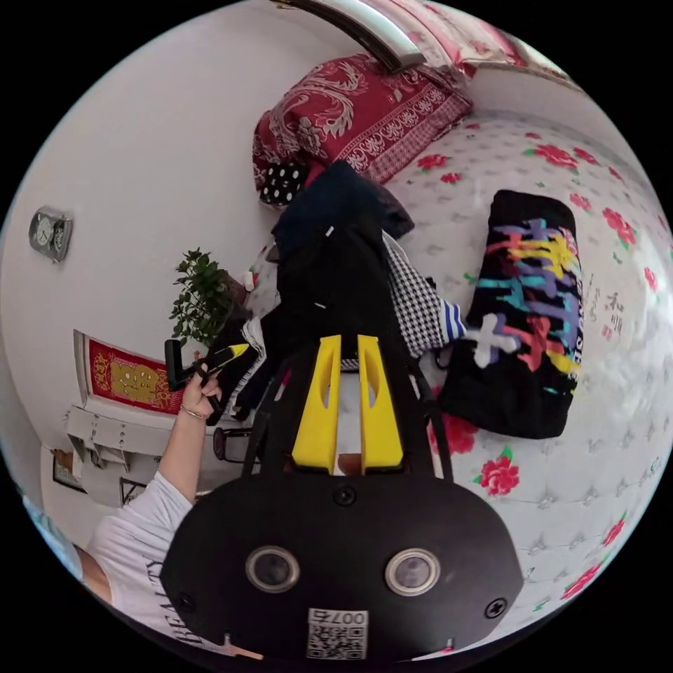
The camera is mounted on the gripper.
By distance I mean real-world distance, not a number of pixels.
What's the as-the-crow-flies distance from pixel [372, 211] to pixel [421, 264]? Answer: 168 millimetres or so.
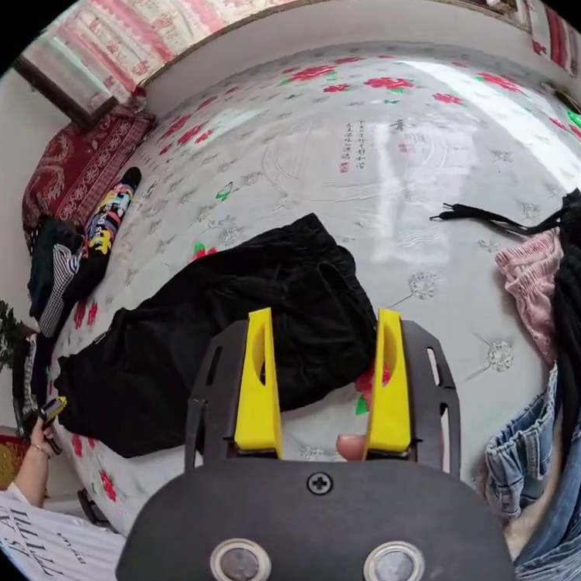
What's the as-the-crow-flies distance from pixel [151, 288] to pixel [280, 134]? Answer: 377 millimetres or so.
